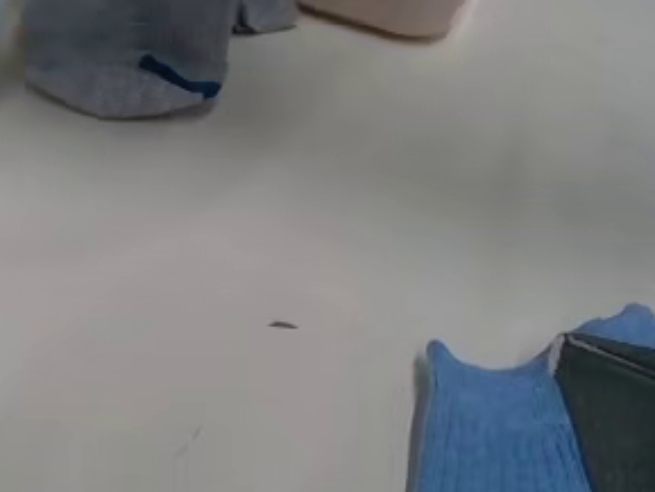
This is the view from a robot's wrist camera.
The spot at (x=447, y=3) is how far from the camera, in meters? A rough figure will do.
It's 0.41 m away.
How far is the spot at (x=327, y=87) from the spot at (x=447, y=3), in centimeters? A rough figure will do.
Around 9 cm, point to point.
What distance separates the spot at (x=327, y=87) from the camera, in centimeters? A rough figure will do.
Somewhere near 36 cm.
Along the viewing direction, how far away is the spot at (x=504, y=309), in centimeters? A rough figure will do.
That's 27 cm.
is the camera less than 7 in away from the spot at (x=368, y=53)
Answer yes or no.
No.
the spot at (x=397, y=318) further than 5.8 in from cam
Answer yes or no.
Yes.
